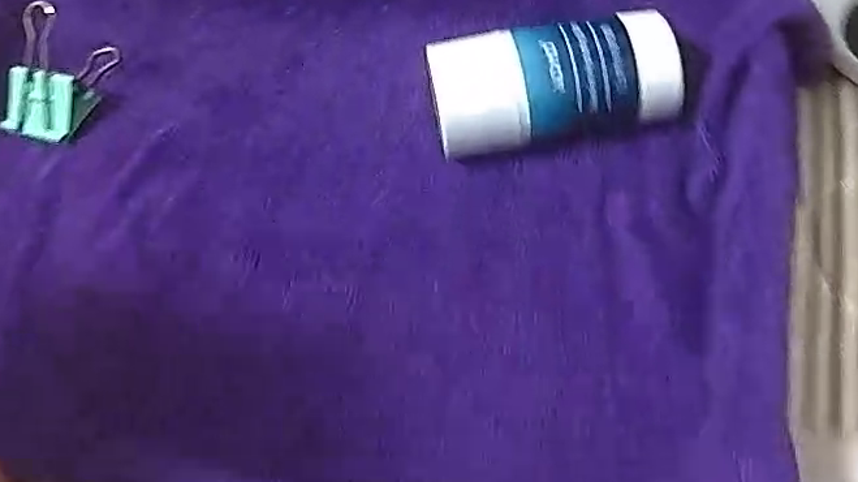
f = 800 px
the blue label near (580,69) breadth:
1.4 in.
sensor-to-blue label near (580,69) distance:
9.0 in.
